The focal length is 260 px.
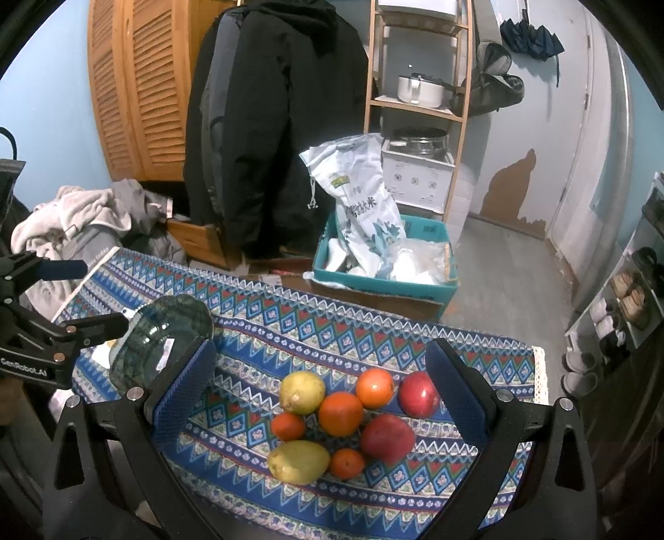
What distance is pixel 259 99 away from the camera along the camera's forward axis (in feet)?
1.630

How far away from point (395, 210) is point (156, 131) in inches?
34.84

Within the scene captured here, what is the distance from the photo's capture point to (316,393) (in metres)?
0.318

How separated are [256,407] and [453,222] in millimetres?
1102

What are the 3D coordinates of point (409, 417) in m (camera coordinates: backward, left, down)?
(-0.338, -0.139, 0.234)

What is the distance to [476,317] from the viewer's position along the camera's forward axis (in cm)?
90.5

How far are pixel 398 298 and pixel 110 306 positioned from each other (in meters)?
0.728

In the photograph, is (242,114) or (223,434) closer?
(223,434)

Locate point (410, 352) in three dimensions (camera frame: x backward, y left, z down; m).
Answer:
(-0.412, -0.157, 0.147)

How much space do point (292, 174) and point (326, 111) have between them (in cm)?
19.9

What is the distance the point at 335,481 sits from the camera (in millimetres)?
262

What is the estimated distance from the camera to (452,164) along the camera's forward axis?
2.027ft

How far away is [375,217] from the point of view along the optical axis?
0.651m

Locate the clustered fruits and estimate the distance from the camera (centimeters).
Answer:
(345, 420), 29.5 centimeters

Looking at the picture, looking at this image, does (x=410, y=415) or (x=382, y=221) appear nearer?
(x=410, y=415)

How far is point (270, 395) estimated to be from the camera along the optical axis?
1.184 ft

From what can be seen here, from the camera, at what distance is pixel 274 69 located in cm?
47.5

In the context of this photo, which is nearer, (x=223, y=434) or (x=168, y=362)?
(x=223, y=434)
